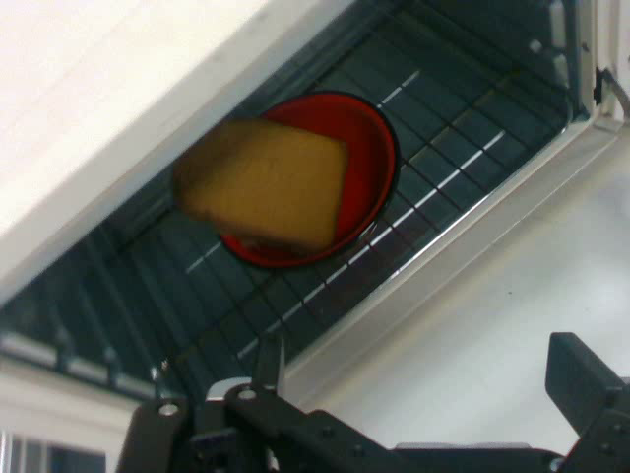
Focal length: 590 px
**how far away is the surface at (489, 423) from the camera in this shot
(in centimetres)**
45.9 cm

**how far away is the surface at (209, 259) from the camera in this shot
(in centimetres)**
61.7 cm

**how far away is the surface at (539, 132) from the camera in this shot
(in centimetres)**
53.7 cm

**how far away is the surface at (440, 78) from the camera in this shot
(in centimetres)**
60.3 cm

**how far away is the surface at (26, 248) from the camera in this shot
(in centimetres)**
27.1 cm

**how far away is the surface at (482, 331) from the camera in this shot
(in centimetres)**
48.8 cm

